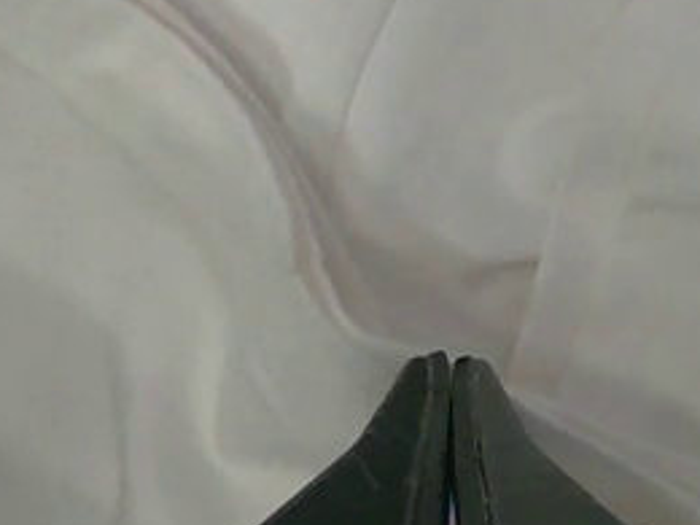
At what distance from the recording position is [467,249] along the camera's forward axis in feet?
0.557

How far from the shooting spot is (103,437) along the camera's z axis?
0.632ft

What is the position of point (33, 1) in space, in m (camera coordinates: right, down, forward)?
(-0.050, -0.042, 0.176)

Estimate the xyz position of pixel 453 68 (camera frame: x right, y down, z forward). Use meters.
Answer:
(0.017, -0.032, 0.172)

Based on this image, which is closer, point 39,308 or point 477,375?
point 477,375

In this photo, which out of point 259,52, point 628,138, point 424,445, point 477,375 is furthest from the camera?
point 259,52

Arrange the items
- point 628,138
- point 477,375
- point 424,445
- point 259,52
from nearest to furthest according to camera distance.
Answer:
point 424,445
point 477,375
point 628,138
point 259,52

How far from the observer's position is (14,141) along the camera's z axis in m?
0.188

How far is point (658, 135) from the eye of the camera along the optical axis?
0.152 m

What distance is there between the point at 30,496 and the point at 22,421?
0.015 meters

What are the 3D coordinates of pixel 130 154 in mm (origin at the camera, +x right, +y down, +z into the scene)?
(-36, -18, 182)

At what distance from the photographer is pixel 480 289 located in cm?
17.1

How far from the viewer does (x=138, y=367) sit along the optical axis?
188 millimetres

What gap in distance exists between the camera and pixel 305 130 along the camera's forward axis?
0.175m

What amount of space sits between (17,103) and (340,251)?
62 millimetres

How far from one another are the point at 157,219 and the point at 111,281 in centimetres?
1.4

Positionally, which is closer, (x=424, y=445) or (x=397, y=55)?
(x=424, y=445)

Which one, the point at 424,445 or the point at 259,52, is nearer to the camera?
the point at 424,445

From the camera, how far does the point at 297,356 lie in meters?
0.172

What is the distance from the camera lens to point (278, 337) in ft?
0.568

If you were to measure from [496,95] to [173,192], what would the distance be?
0.056 meters

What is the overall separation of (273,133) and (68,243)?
0.142ft

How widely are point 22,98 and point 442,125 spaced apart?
7.2cm
